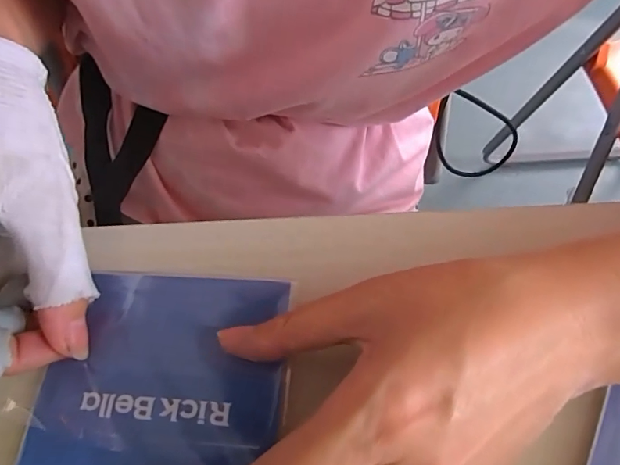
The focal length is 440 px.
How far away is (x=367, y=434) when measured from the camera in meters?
0.11

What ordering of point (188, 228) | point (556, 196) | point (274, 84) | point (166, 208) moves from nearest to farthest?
1. point (188, 228)
2. point (274, 84)
3. point (166, 208)
4. point (556, 196)

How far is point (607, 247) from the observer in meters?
0.14

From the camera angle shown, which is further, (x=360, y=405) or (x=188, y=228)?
(x=188, y=228)

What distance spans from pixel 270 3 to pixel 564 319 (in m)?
0.19

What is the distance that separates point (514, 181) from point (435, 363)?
1120mm

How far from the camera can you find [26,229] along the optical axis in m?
0.15

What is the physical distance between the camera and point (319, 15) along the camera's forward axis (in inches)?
8.82

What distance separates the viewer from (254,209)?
1.193ft

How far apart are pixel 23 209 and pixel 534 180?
1.15 m

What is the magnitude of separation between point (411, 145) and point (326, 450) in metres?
0.35

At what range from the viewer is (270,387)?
16.1 cm

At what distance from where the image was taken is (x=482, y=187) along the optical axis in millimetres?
1132

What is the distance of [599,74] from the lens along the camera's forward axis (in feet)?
2.24

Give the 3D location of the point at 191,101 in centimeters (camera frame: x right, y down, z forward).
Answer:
(-7.9, -8.6, 29.7)

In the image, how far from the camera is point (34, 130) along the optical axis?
159 mm

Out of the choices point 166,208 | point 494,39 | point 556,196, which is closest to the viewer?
point 494,39

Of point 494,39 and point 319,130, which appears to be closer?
point 494,39

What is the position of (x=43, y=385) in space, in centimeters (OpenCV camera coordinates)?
(-10.2, 5.9, 16.0)

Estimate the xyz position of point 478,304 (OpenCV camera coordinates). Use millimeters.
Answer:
(51, 22, 131)

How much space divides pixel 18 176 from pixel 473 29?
0.689ft

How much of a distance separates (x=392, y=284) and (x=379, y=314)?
0.53 inches

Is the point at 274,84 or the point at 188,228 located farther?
the point at 274,84
